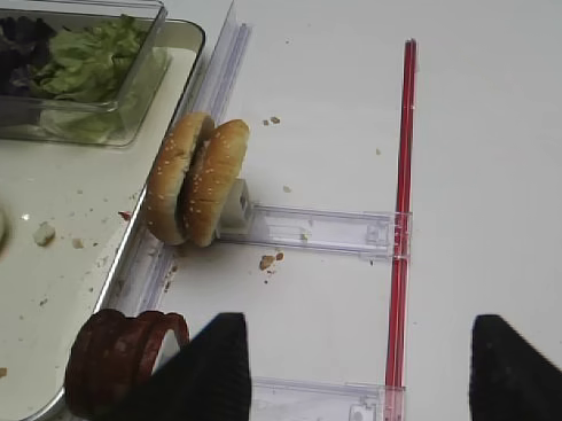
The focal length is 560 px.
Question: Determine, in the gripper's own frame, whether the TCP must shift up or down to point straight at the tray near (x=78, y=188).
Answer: down

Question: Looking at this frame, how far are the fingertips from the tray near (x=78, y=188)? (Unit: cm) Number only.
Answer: 37.0

